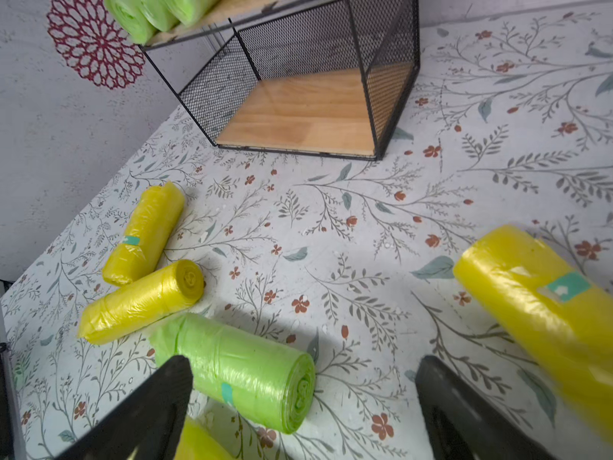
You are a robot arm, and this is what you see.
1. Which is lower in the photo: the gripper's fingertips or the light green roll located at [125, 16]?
The gripper's fingertips
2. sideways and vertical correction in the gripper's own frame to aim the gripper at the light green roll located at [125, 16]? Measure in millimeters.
Left 207 millimeters / up 156 millimeters
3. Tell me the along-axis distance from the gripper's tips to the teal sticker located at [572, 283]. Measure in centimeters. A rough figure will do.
Approx. 5 centimeters
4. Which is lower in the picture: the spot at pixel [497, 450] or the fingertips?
The spot at pixel [497, 450]
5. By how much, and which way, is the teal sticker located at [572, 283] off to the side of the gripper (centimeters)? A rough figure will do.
Right 15 centimeters
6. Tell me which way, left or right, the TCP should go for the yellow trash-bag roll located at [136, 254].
Left
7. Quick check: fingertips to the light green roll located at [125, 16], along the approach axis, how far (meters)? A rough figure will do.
Approx. 0.30 meters
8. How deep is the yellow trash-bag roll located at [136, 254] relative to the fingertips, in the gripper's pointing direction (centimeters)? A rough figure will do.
Approx. 21 centimeters
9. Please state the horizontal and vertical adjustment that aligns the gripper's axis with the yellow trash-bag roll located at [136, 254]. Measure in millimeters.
Left 209 millimeters / down 85 millimeters
